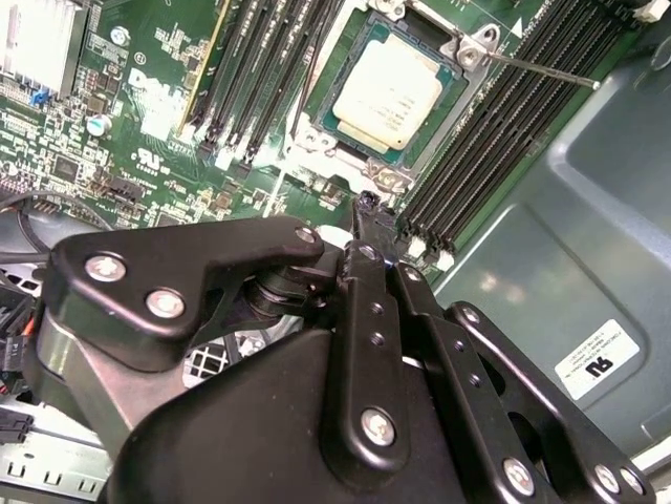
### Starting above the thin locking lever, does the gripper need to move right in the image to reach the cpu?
no

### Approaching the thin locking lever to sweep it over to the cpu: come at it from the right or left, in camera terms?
right

